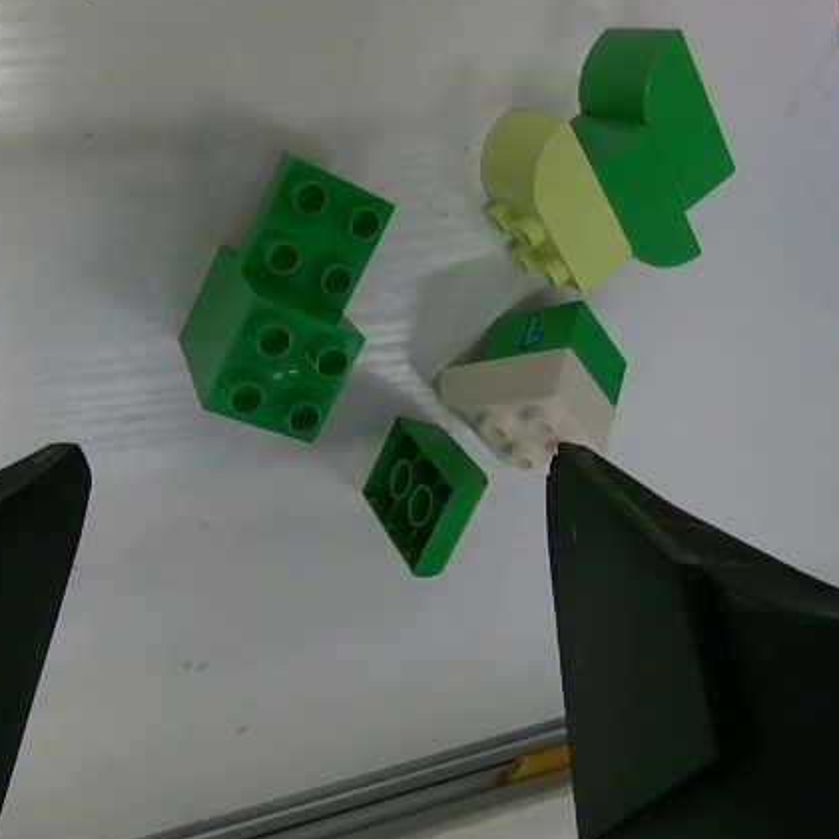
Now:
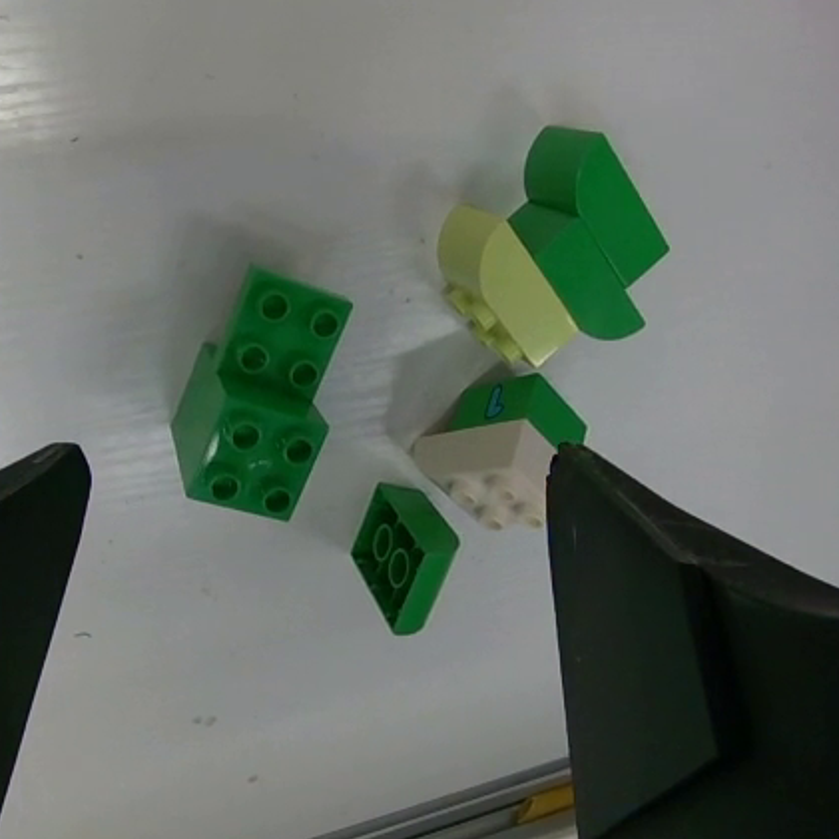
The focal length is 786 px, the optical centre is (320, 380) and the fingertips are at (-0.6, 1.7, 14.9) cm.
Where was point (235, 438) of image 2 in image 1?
[262, 343]
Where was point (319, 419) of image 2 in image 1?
[353, 330]
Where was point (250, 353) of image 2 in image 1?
[279, 252]
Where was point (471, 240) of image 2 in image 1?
[524, 146]
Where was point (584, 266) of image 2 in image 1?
[645, 182]
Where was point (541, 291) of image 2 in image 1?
[597, 207]
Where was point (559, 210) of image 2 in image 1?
[621, 119]
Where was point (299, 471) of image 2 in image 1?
[330, 385]
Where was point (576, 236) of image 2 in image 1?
[641, 147]
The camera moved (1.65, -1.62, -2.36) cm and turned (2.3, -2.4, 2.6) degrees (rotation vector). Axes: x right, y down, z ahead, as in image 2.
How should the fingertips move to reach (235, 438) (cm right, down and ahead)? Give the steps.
Match in image 1: (262, 343)
Lens distortion: small
With the camera's turn undone = (262, 343) rotated by (-2.3, 2.4, -2.6) degrees = (294, 377)
Disparity in y = 377 - 438 = -61 px
Pixels from centre = 377 - 380 = -3 px
Depth = (focal length × move down - pixels from centre × move ahead) / disparity = (786 × (-1.62) - (-3) × (-2.36)) / (-61) = (-1273.32 - 7.08) / (-61) = -1280.4 / (-61) = 21.0 cm
Right of the camera = (x - centre x) × depth / focal length = (235 - 320) × 21.0 / 786 = -2.3 cm
Down from the camera = (y - centre y) × depth / focal length = (438 - 380) × 21.0 / 786 = 1.5 cm
From the fingertips = (right, down, depth) - fingertips = (-2.3, 1.5, 21.0) - (-0.6, 1.7, 14.9) = (-1.7, -0.2, 6.1) cm
Between the fingers? no
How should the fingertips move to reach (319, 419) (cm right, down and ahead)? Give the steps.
Match in image 1: (353, 330)
Lens distortion: small
With the camera's turn undone = (353, 330) rotated by (-2.3, 2.4, -2.6) degrees = (384, 359)
Disparity in x = 384 - 319 = 65 px
Pixels from centre = 384 - 320 = 64 px
Depth = (focal length × move right - pixels from centre × move ahead) / disparity = (786 × 1.65 - 64 × (-2.36)) / 65 = (1296.9 - (-151.04)) / 65 = 1447.94 / 65 = 22.3 cm
Right of the camera = (x - centre x) × depth / focal length = (319 - 320) × 22.3 / 786 = 0.0 cm
Down from the camera = (y - centre y) × depth / focal length = (419 - 380) × 22.3 / 786 = 1.1 cm
From the fingertips = (right, down, depth) - fingertips = (0.0, 1.1, 22.3) - (-0.6, 1.7, 14.9) = (0.6, -0.6, 7.4) cm
Between the fingers? no
